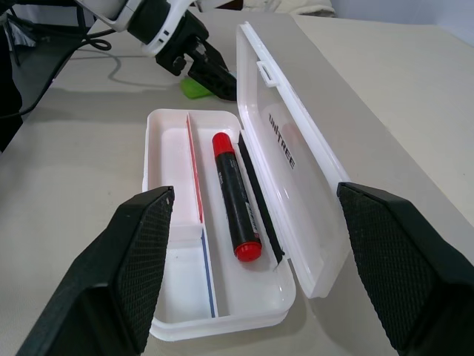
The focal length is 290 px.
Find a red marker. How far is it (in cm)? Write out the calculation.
Location: (235, 197)
Edges: (224, 199), (247, 194)
Size in the image = sqrt((247 - 224)^2 + (199 - 194)^2) = 24 px
Actual size ≈ 1.7 cm
Distance = focal length * actual size / size in the image = 290 * 1.7 / 24 = 20.5 cm
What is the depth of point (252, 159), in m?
0.248
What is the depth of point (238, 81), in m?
0.270
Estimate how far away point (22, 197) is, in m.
0.215
